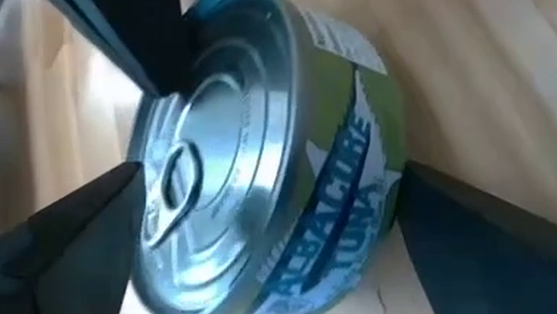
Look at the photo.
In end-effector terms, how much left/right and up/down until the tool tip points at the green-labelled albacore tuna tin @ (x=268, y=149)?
Left: 3 millimeters and up: 15 millimeters.
